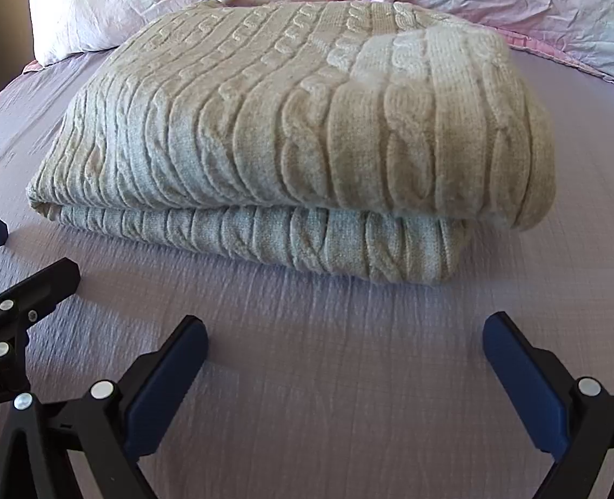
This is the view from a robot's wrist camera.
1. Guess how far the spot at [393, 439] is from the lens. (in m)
~0.090 m
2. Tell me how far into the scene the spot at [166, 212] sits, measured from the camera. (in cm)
~12.6 cm
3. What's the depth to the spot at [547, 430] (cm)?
~5.6 cm
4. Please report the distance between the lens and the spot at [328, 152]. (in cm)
~8.2 cm
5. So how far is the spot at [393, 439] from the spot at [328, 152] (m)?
~0.088 m
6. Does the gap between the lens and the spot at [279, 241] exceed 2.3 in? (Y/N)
Y
